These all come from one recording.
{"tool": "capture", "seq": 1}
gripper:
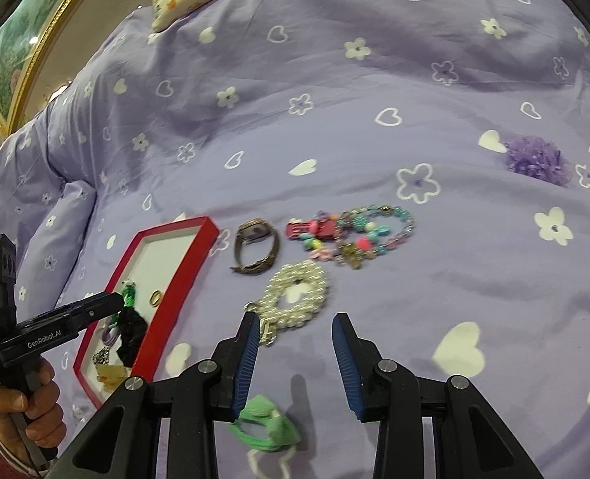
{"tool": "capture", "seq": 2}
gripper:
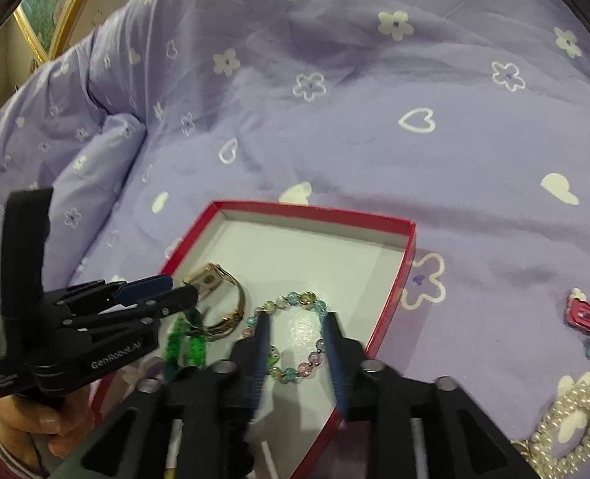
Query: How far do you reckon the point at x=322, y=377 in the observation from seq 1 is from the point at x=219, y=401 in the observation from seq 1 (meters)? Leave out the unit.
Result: 0.109
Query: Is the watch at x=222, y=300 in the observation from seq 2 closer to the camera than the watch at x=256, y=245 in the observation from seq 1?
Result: yes
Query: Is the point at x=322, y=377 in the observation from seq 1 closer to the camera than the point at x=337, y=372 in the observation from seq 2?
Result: no
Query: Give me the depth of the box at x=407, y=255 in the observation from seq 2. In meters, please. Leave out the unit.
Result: 0.132
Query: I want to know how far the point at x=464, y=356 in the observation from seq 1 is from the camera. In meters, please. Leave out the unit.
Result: 0.121
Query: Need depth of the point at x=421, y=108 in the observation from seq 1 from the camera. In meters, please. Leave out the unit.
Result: 0.283
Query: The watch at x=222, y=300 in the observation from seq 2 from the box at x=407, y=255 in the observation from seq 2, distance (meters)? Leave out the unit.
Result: 0.151
